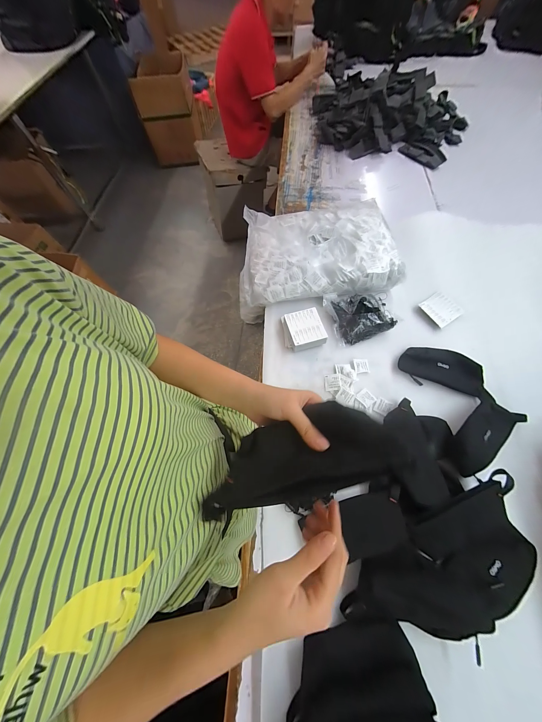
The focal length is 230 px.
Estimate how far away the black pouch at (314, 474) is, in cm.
24.5
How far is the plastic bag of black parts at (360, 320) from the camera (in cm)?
64.3
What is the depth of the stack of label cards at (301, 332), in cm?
63.5
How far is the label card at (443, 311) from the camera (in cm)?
66.8
